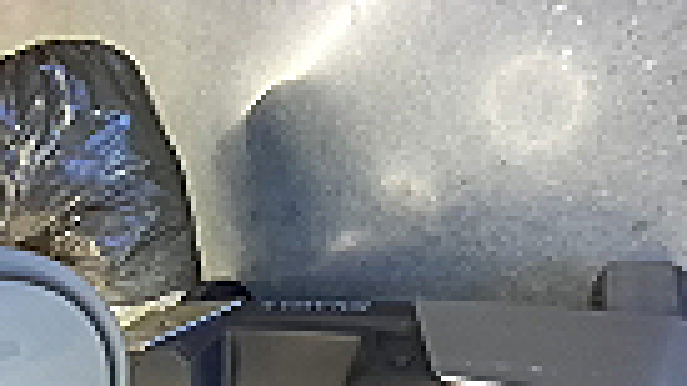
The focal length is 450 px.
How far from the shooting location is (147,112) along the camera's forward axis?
0.52 meters

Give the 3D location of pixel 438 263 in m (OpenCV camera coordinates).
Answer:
(0.121, 0.089, 0.572)

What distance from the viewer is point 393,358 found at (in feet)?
1.10

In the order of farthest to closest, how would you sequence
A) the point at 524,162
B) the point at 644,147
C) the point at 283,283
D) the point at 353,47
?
the point at 283,283
the point at 353,47
the point at 524,162
the point at 644,147

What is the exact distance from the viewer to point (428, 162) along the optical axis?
0.57 meters

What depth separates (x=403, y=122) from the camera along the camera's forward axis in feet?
1.90

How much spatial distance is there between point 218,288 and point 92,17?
629 millimetres

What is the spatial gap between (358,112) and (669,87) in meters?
0.34

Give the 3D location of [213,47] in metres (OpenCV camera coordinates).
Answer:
(-0.210, -0.235, 0.743)

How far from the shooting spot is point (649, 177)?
44.0 cm

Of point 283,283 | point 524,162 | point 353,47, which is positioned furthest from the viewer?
point 283,283

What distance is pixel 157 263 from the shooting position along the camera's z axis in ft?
1.68

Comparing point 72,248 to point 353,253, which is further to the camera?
point 353,253

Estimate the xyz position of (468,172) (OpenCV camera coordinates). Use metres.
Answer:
(0.149, -0.024, 0.540)

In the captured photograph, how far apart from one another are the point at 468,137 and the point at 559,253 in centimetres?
16.4

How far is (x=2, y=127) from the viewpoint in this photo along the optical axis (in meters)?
0.46

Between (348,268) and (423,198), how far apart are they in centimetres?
15.7

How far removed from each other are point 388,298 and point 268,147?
0.29m

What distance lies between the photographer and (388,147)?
593 millimetres

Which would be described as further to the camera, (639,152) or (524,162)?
(524,162)

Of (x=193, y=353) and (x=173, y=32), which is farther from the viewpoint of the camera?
(x=173, y=32)

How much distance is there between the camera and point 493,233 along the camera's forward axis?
0.53 metres

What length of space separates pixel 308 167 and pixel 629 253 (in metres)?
0.41
